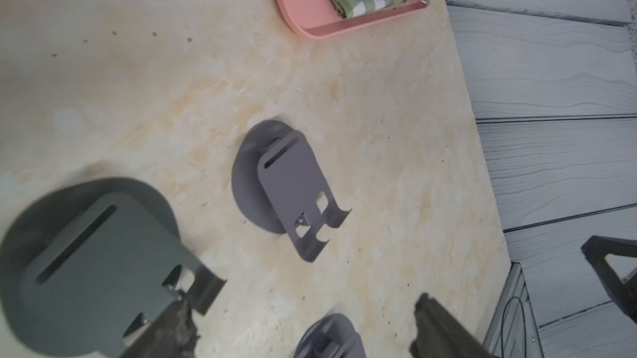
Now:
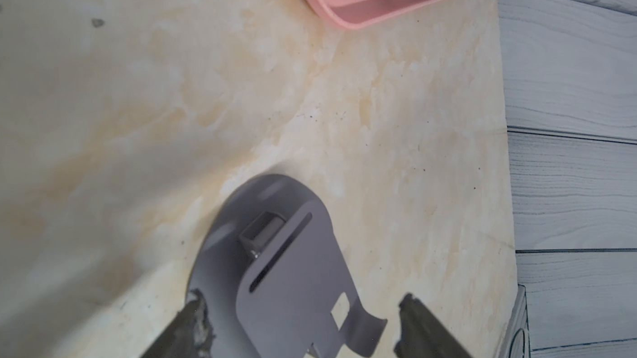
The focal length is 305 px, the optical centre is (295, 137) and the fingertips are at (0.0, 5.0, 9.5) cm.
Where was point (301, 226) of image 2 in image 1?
[291, 143]
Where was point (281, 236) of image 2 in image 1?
[279, 145]
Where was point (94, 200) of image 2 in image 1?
[190, 117]
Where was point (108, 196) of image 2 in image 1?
[196, 117]
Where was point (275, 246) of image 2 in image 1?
[276, 148]
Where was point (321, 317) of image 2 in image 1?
[309, 202]
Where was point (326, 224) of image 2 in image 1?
[309, 152]
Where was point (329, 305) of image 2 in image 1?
[314, 197]
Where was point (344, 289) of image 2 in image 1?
[323, 190]
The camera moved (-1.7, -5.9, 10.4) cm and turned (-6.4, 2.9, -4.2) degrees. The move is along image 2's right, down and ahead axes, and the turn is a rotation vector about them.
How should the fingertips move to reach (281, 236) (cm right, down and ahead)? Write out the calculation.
Same point in image 1: (279, 145)
Lens distortion: small
Without the rotation = (279, 145) rotated by (6.4, -2.9, 4.2) degrees = (264, 109)
Disparity in y = 109 - 236 = -127 px
Pixels from centre = 109 - 137 = -28 px
Depth = (focal length × move down - pixels from centre × move ahead) / disparity = (305 × (-5.9) - (-28) × 10.4) / (-127) = (-1799.5 - (-291.2)) / (-127) = -1508.3 / (-127) = 11.9 cm
Right of the camera ≈ -0.6 cm
Down from the camera ≈ 3.6 cm
From the fingertips = (right, down, depth) - fingertips = (-0.6, 3.6, 11.9) - (0.0, 5.0, 9.5) = (-0.6, -1.4, 2.4) cm
Between the fingers? no
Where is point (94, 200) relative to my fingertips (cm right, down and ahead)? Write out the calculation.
Same point in image 1: (190, 117)
Lens distortion: small
Without the rotation = (190, 117) rotated by (6.4, -2.9, 4.2) degrees = (174, 73)
Disparity in y = 73 - 200 = -127 px
Pixels from centre = 73 - 137 = -64 px
Depth = (focal length × move down - pixels from centre × move ahead) / disparity = (305 × (-5.9) - (-64) × 10.4) / (-127) = (-1799.5 - (-665.6)) / (-127) = -1133.9 / (-127) = 8.9 cm
Right of the camera = (x - centre x) × depth / focal length = (94 - 295) × 8.9 / 305 = -5.9 cm
Down from the camera = (y - centre y) × depth / focal length = (200 - 137) × 8.9 / 305 = 1.8 cm
From the fingertips = (right, down, depth) - fingertips = (-5.9, 1.8, 8.9) - (0.0, 5.0, 9.5) = (-5.9, -3.2, -0.6) cm
Between the fingers? no
